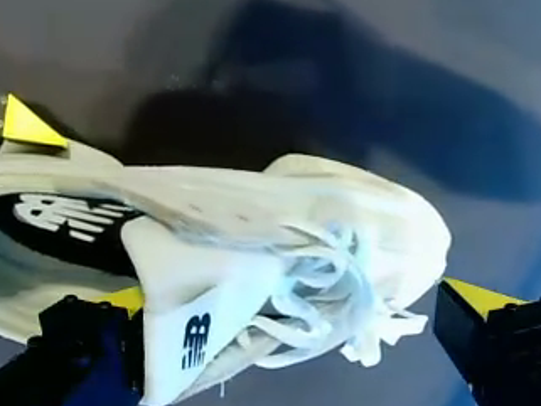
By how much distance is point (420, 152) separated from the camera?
25.1 centimetres

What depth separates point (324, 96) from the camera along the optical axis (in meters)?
0.22

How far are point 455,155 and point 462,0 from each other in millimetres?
143

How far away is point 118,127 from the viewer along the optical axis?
0.616 ft

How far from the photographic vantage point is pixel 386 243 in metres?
0.17

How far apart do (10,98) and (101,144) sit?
6.4cm

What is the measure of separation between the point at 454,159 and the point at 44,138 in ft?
0.94

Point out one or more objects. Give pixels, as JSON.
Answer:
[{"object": "laces", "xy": [329, 278]}]

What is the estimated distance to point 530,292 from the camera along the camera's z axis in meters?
0.34

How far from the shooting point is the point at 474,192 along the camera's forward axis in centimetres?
27.7

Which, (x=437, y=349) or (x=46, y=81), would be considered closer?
(x=46, y=81)

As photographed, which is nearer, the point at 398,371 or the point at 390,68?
the point at 390,68

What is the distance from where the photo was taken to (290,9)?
8.04 inches

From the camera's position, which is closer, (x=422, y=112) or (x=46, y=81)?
(x=46, y=81)

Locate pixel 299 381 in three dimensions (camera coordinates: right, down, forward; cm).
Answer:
(1.9, 14.0, 25.1)

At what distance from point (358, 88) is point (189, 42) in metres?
0.12

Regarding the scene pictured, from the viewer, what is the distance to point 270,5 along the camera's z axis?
200mm

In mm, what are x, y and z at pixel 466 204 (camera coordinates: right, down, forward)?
(168, 6, 275)
